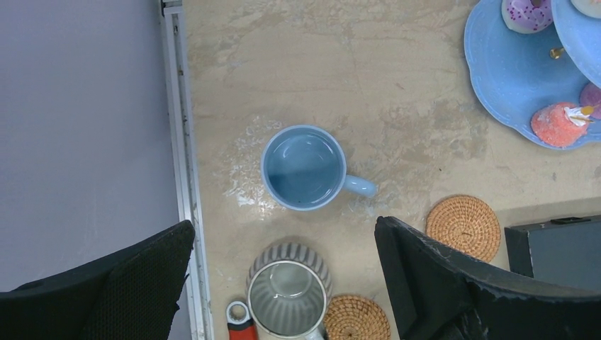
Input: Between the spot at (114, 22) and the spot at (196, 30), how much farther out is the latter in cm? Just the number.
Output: 6.3
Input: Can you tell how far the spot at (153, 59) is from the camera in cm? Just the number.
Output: 42.2
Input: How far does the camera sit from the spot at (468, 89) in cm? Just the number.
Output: 40.6
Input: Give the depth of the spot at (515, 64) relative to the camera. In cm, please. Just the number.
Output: 40.2
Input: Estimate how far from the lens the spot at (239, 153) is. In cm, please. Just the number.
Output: 40.7
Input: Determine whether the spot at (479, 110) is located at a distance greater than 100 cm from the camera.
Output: no
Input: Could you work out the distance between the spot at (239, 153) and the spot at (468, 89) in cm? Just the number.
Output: 31.9
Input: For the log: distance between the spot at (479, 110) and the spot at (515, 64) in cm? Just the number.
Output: 7.8
